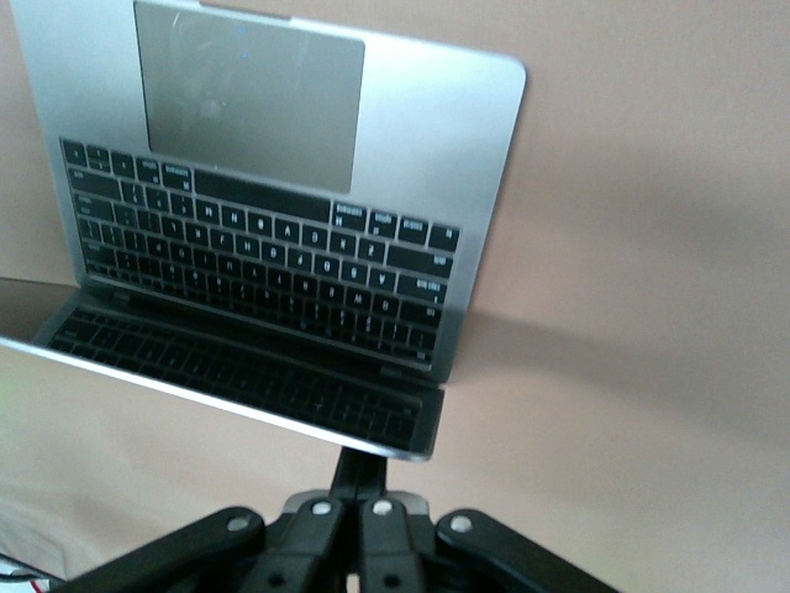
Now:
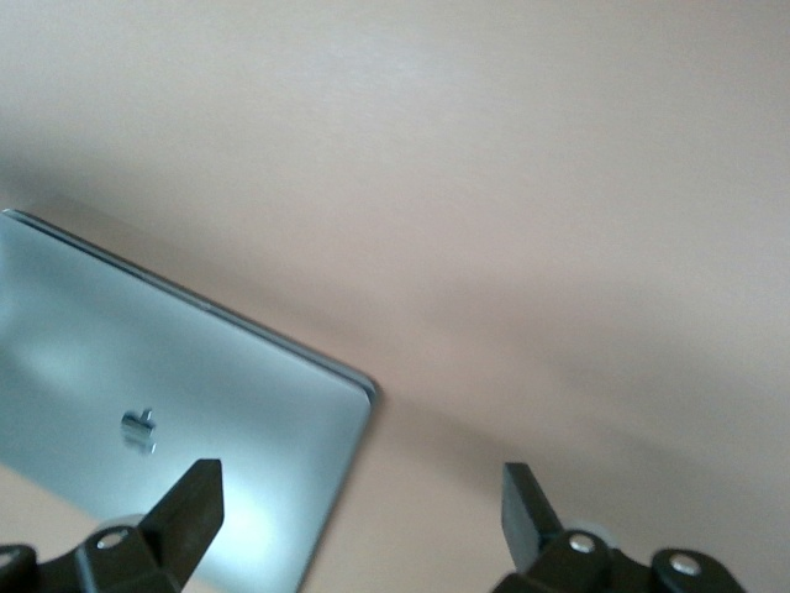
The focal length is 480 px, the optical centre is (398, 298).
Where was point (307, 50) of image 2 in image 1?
out of view
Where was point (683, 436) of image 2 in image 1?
out of view
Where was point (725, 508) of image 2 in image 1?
out of view
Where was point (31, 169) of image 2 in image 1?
out of view
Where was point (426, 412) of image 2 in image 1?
[591, 87]
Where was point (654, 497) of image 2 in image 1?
out of view
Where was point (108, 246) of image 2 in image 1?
out of view
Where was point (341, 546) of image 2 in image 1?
[500, 291]
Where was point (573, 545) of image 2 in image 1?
on the gripper
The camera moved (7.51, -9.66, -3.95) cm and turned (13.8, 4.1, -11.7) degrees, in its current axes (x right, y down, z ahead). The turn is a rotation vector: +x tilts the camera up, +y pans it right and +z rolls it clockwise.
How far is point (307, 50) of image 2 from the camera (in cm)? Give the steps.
Match in image 1: out of view, so can't triangulate
Depth: about 27.4 cm
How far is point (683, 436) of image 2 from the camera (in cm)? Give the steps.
Match in image 1: out of view, so can't triangulate
Depth: about 26.7 cm
